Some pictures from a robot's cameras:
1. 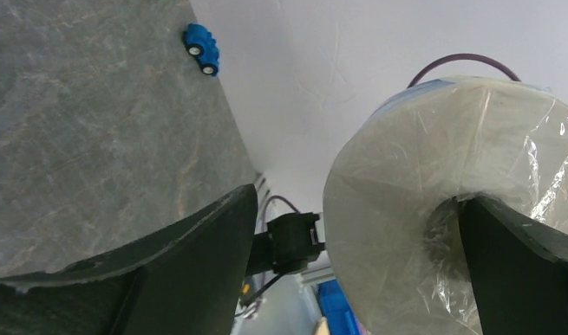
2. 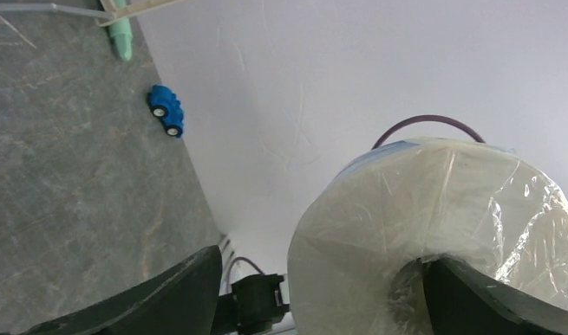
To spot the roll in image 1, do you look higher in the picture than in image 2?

Yes.

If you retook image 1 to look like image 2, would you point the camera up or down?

Up.

